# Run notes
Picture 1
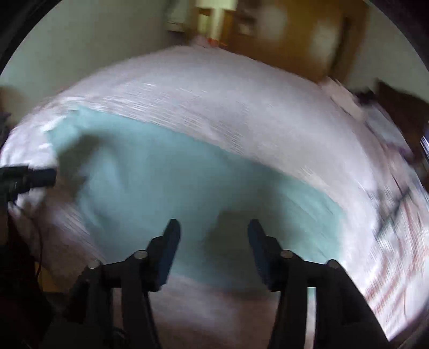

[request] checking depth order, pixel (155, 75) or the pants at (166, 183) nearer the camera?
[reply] pants at (166, 183)
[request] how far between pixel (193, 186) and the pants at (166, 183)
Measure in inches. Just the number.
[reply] 1.7
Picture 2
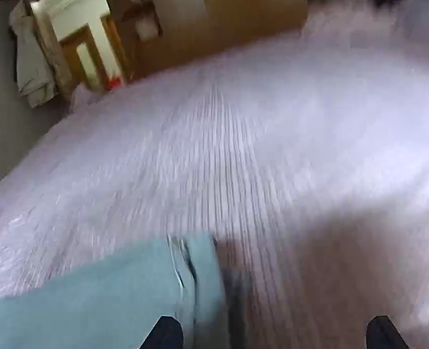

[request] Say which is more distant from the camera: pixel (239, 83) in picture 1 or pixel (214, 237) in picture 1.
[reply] pixel (239, 83) in picture 1
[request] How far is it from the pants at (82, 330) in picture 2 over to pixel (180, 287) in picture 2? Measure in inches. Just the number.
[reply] 4.1
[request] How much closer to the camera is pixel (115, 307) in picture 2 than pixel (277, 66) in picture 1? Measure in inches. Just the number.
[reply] 68.8
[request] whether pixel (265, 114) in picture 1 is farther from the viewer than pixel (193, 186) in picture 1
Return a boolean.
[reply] true
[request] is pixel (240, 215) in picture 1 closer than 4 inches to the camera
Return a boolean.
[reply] false
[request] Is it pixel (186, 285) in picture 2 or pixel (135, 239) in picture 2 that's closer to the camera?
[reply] pixel (186, 285) in picture 2
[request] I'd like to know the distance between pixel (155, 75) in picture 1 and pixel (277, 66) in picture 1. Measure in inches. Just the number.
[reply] 92.4
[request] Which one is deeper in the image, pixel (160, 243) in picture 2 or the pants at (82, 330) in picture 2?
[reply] pixel (160, 243) in picture 2
